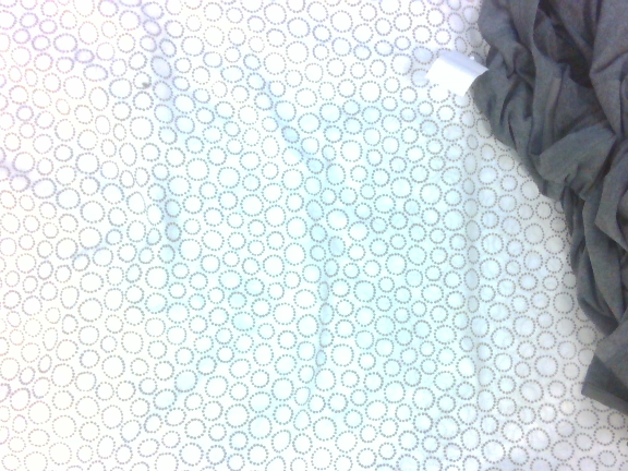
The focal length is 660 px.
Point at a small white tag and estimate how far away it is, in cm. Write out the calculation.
Pixel: (456, 70)
Endpoints: (433, 61), (473, 81)
Size in the image = sqrt((473 - 433)^2 + (81 - 61)^2) = 45 px
Real size ≈ 3.5 cm
Distance = focal length * real size / size in the image = 660 * 3.5 / 45 = 51.3 cm
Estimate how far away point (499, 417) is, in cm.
50.9
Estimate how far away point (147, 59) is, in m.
0.514
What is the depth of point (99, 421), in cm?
51.3
